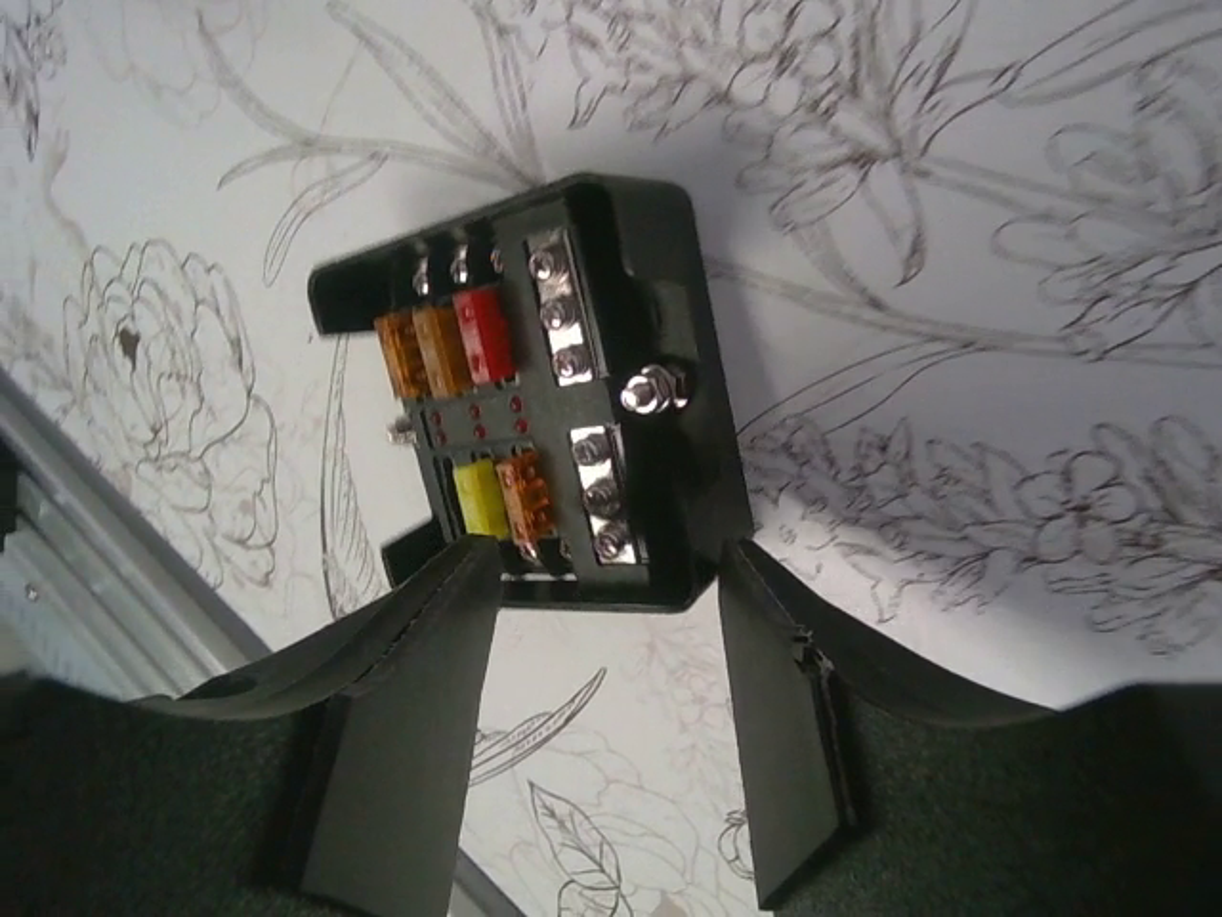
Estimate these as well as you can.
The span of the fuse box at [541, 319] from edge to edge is 0.07 m.
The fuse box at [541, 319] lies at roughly 0.15 m from the camera.
